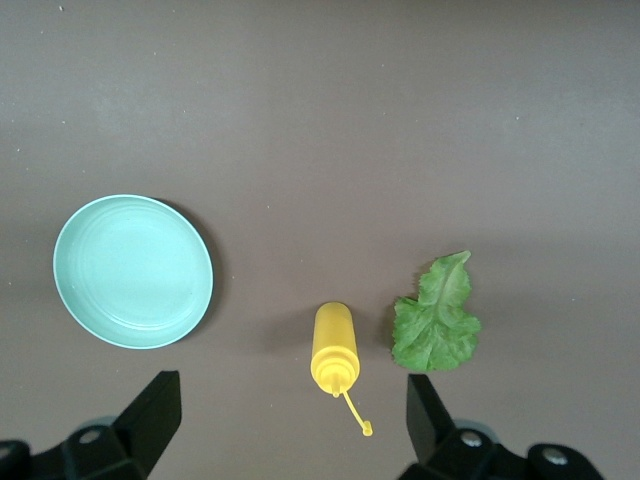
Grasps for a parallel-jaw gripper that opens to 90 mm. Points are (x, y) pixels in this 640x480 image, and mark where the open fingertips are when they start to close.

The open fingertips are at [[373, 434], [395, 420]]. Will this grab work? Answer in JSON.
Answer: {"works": false, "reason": "misses"}

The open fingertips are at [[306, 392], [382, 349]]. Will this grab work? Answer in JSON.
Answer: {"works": true}

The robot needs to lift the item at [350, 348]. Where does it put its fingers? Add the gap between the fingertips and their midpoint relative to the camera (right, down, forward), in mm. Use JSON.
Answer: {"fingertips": [[335, 399], [360, 384]], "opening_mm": 29, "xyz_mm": [26, 152, 389]}

